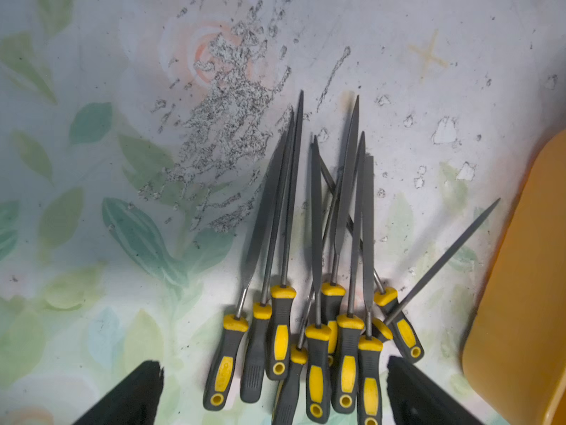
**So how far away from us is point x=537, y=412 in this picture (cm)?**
roughly 14.6 cm

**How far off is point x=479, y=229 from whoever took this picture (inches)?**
roughly 7.6 in

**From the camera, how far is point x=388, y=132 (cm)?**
roughly 16.4 cm

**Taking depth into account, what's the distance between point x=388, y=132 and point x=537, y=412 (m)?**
roughly 0.186 m

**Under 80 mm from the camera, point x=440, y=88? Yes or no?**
no

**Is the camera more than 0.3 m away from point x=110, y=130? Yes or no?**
no

